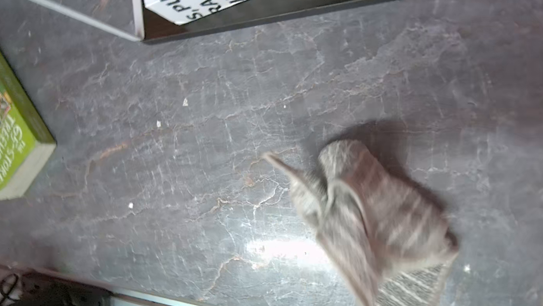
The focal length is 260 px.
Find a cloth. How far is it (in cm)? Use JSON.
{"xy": [386, 243], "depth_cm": 22.1}
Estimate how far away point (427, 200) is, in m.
0.241
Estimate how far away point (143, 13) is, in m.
0.297
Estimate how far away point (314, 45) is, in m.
0.255
